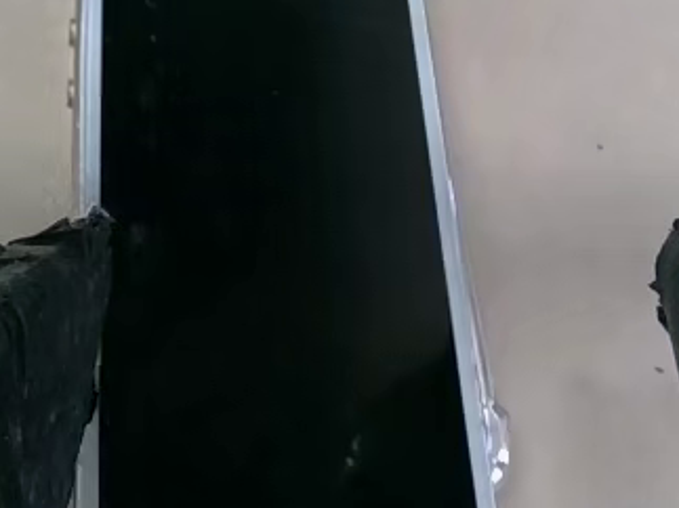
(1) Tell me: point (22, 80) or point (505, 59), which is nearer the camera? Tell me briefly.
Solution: Looks like point (22, 80).
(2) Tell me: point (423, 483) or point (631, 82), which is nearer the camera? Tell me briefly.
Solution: Looks like point (423, 483).
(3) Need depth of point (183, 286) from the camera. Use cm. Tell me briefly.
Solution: Somewhere near 11.1 centimetres.
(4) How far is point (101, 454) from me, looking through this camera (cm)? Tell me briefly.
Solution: 10.2 centimetres, roughly.
